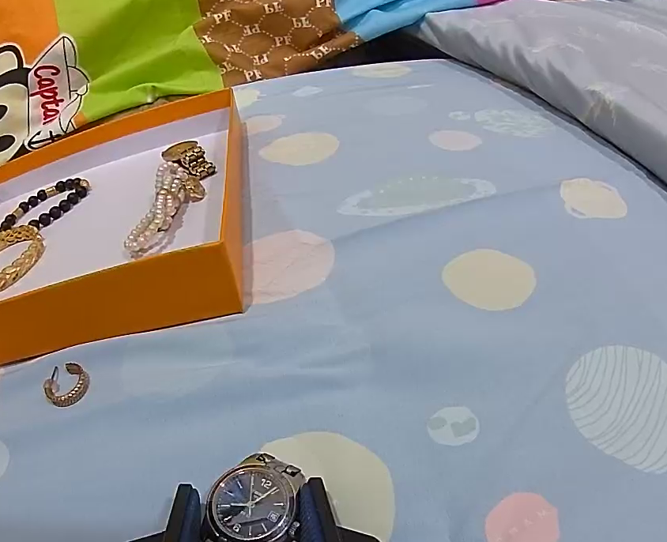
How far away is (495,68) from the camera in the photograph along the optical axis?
365mm

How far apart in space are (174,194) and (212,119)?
0.377 feet

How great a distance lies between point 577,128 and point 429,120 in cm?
10.0

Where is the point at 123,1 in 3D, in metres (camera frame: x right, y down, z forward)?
(-0.201, -0.302, 0.433)

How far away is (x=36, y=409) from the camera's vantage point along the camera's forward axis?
6.08 inches

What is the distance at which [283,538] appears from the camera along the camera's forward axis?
0.106 m

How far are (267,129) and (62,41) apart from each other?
29.8 centimetres

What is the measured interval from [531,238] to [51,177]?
0.330 m

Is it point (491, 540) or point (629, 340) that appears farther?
point (629, 340)

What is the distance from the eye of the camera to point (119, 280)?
16.2 centimetres

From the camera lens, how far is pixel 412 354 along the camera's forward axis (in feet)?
0.508

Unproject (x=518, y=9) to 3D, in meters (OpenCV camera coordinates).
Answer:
(0.198, -0.280, 0.433)

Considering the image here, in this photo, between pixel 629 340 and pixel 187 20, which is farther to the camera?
pixel 187 20

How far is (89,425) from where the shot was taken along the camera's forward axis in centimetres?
14.6

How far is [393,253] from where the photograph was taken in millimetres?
199

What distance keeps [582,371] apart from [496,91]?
0.273 m

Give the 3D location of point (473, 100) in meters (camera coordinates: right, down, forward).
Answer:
(0.104, -0.127, 0.334)

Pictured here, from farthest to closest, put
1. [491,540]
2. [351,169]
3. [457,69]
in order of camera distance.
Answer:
[457,69] > [351,169] > [491,540]

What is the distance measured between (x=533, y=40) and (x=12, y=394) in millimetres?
414

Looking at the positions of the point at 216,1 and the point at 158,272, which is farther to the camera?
the point at 216,1

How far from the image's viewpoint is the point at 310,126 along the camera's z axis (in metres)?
0.322

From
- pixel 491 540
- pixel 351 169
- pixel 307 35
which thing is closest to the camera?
pixel 491 540

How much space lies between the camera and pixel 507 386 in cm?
14.0
